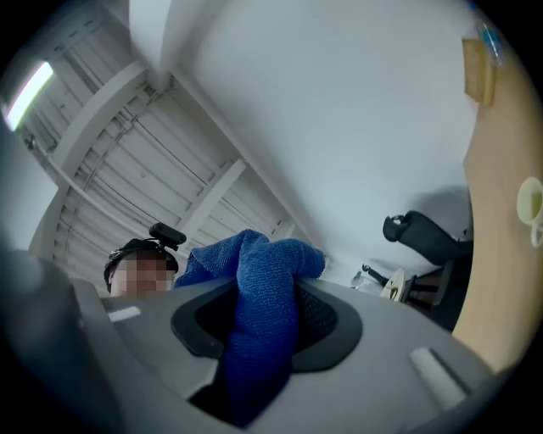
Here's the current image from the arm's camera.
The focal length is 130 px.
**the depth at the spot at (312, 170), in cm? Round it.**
Maybe 111 centimeters.

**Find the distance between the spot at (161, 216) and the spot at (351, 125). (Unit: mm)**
Looks like 1968 millimeters.

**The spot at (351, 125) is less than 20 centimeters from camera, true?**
no

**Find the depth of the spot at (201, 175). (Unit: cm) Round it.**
I'd estimate 144 centimeters.

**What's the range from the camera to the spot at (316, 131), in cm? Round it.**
It's 75 centimeters away.

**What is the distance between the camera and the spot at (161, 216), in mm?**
The spot at (161, 216) sits about 1269 millimeters away.

